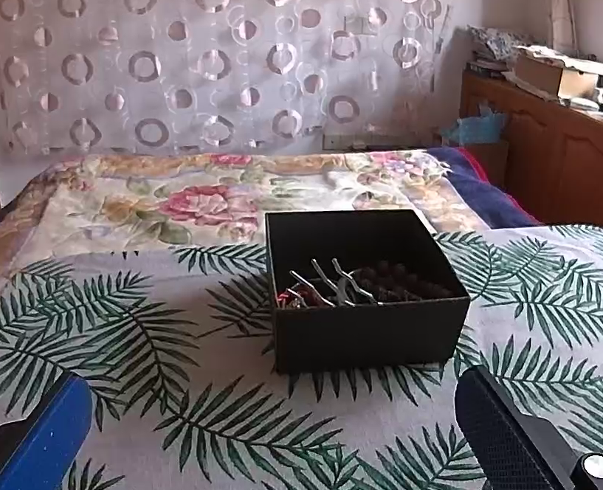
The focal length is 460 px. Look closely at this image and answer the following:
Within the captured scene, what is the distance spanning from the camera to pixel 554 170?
1.608 meters

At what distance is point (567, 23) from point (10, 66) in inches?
105.30

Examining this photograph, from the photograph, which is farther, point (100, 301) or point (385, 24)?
point (385, 24)

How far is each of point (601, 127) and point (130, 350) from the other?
1.649 meters

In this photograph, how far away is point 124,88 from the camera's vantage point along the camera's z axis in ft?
6.243

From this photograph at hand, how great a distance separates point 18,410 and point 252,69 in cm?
197.8

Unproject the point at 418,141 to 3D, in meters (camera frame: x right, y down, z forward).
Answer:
(0.609, -0.533, 2.251)

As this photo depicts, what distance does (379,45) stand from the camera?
2.019m

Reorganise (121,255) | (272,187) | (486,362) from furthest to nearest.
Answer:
(272,187) → (121,255) → (486,362)

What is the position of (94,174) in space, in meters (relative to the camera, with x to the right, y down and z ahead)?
(-0.628, -0.216, 1.268)

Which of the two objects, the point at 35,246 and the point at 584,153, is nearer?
the point at 35,246

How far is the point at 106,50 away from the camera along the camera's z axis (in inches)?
70.86

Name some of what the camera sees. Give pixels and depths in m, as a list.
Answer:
- jewelry [352,285]: 0.347 m
- palm-leaf cloth [246,482]: 0.221 m

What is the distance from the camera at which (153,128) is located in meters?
2.027

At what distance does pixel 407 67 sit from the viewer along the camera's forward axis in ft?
6.830

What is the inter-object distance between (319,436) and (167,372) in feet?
0.368

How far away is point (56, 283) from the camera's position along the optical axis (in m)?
0.372

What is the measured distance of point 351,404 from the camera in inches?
10.72
